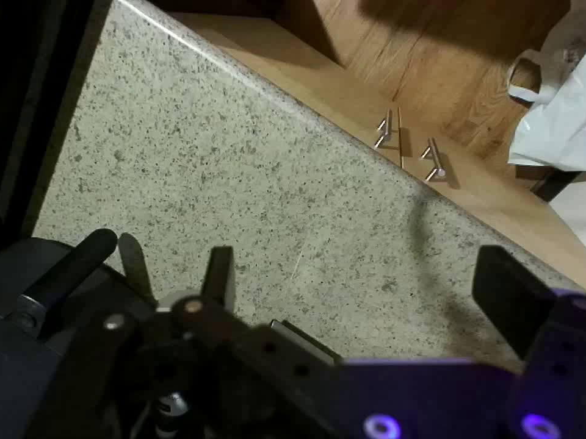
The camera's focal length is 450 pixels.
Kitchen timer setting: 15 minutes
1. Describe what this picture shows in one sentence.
A gripper is held over a speckled countertop, with wooden cabinet fronts with metal handles below it and a white bag on a wood-look floor.
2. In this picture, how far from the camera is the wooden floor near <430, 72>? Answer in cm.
Roughly 122.9 cm.
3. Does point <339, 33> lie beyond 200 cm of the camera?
No.
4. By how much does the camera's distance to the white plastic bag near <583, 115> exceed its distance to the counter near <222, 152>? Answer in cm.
Roughly 41.6 cm.
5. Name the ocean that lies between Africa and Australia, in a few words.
The Indian Ocean
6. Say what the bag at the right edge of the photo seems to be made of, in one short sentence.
It seems to be made of thin plastic.
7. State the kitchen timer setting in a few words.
15 minutes
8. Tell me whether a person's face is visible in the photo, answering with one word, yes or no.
No
